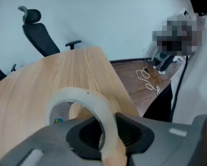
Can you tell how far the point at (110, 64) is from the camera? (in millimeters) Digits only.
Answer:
292
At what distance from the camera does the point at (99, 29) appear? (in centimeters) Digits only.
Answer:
89.7
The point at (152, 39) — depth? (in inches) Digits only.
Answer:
48.3
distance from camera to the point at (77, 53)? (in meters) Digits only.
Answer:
0.361
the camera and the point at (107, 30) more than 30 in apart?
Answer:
yes
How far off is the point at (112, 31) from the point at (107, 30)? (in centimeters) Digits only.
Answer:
11.3
